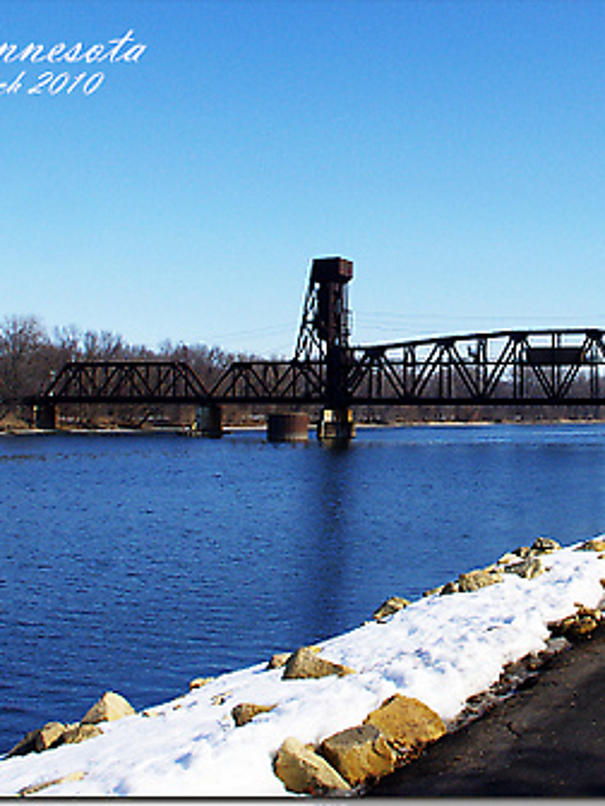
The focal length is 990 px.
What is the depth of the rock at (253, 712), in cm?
812.5
